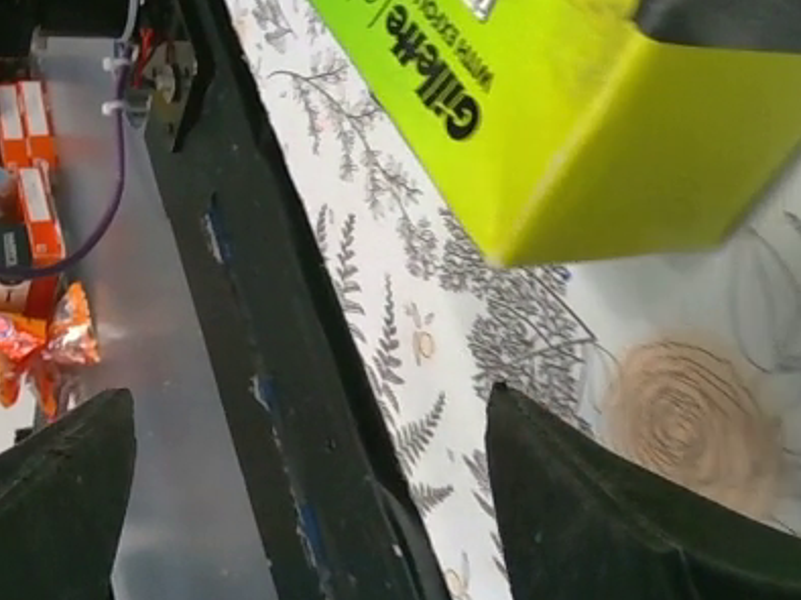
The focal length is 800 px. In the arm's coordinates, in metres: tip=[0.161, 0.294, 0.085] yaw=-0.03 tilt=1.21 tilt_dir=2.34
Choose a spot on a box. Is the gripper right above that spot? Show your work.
Box: pixel (604, 9)
Going straight down, the gripper lands at: (594, 362)
Error right in the picture ~ 0.049 m
Error up in the picture ~ 0.064 m
Picture right, in the arm's axes = (cos(yaw), sin(yaw)) = (cos(-0.03), sin(-0.03)) = (1.000, -0.030)
Picture up, in the arm's axes = (-sin(yaw), cos(yaw)) = (0.030, 1.000)
Move = error right * picture right + error up * picture up = 0.049 * (1.000, -0.030) + 0.064 * (0.030, 1.000) = (0.051, 0.063) m
New position = tip + move = (0.161, 0.294) + (0.051, 0.063) = (0.212, 0.357) m
Length of the move = sqrt(0.051**2 + 0.063**2) = 0.081 m
Lined up (within 0.02 m)? 0.081 >= 0.02, so no
